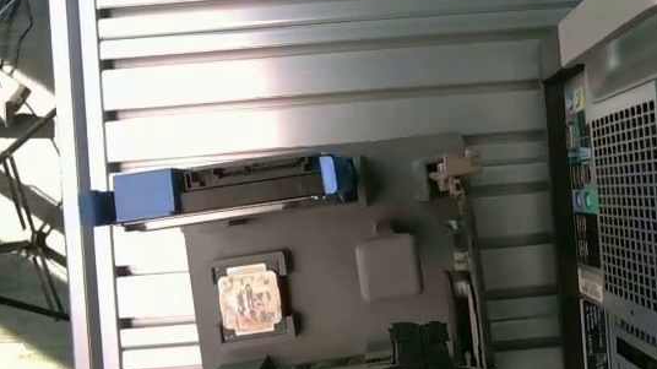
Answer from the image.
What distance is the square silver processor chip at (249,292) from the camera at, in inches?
13.6
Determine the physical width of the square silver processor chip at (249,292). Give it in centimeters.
4.3
